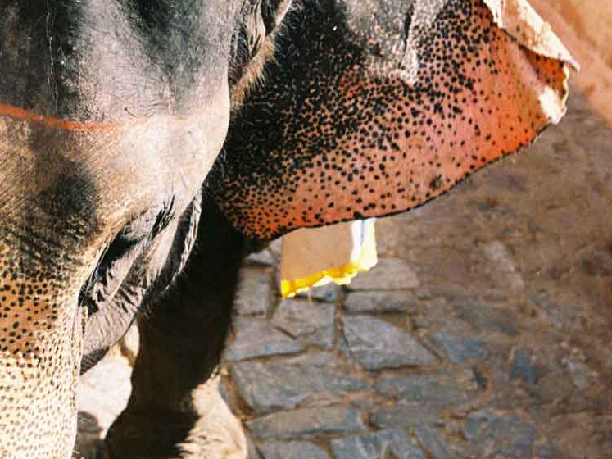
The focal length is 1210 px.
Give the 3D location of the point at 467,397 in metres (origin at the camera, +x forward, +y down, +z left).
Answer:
(2.91, 0.40, -0.39)

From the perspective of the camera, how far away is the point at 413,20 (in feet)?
5.03

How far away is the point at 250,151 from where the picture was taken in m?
1.62

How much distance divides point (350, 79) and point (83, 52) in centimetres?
60

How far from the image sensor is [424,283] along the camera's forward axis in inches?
130

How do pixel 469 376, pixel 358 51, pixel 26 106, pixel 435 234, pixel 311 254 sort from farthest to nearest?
1. pixel 435 234
2. pixel 469 376
3. pixel 311 254
4. pixel 358 51
5. pixel 26 106

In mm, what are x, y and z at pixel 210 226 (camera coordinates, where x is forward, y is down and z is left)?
(1967, -5, 155)

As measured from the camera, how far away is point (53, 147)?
100 centimetres

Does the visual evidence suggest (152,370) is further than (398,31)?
Yes

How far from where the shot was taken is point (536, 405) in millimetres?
2922

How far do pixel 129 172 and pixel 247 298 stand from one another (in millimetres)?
2092

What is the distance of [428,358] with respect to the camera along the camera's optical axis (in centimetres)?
301

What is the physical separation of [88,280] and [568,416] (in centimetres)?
194

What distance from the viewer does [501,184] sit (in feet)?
12.6

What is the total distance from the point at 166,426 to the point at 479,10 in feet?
4.23

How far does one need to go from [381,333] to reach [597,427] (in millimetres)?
570

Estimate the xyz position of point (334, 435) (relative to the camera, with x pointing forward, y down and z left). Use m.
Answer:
(2.72, 0.46, -0.06)

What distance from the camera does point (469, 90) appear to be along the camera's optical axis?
1.67 meters

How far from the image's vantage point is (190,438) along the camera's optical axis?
2554mm

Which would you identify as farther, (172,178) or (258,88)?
(258,88)

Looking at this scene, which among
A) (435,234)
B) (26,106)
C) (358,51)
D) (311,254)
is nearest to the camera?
(26,106)

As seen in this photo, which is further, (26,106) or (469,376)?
(469,376)

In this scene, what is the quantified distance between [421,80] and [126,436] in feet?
3.95
